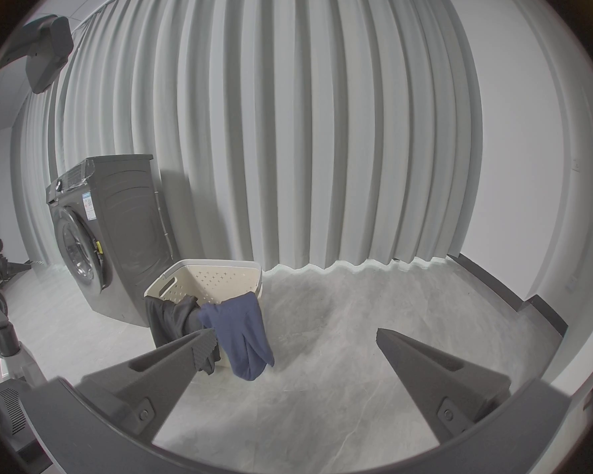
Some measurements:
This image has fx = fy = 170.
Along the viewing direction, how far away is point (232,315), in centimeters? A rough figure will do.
39 cm

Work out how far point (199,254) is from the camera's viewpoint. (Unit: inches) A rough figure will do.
45 in

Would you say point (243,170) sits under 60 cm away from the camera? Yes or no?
no

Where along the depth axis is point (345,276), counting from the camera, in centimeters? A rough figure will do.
113 cm

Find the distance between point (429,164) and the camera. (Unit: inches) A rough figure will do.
36 in

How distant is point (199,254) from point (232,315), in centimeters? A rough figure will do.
92 cm

